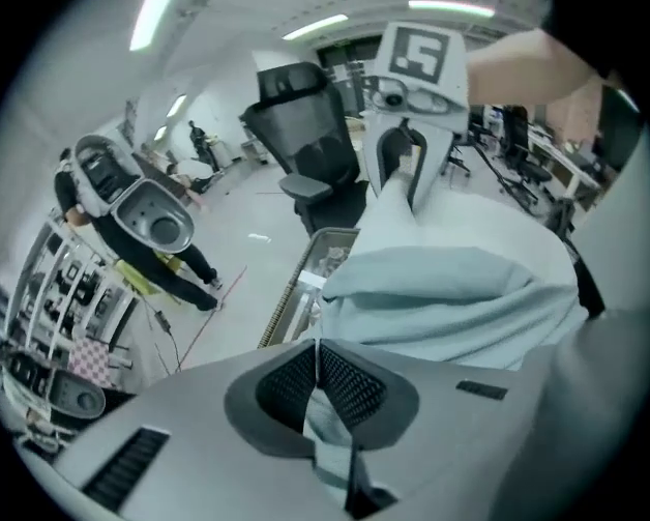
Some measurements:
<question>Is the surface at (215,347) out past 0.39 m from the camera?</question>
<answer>yes</answer>
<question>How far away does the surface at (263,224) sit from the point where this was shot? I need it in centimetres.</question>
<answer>169</answer>
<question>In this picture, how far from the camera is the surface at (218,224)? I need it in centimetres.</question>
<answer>198</answer>
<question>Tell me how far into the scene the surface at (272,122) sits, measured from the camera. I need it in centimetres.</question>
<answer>53</answer>
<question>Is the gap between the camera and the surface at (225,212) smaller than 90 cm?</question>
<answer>no</answer>
